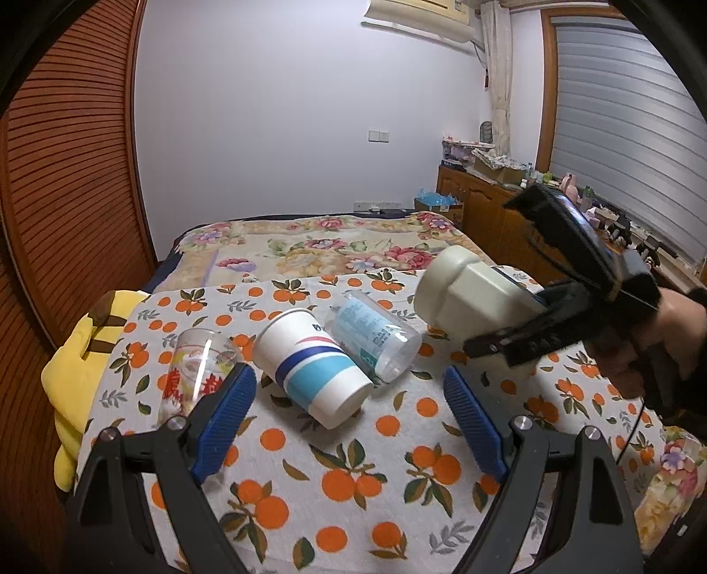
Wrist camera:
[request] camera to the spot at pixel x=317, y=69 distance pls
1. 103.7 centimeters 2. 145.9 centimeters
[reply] 2
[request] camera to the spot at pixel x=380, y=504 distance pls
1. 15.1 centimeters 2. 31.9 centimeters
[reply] 1
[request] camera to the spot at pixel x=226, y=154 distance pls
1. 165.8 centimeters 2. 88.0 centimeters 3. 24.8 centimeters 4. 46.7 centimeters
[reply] 1
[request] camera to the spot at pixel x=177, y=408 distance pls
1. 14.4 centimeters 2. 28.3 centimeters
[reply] 1
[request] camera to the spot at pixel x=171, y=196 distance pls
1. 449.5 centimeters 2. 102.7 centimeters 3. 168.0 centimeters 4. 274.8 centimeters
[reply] 3
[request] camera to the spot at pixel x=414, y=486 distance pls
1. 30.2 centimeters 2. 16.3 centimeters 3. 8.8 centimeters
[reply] 2
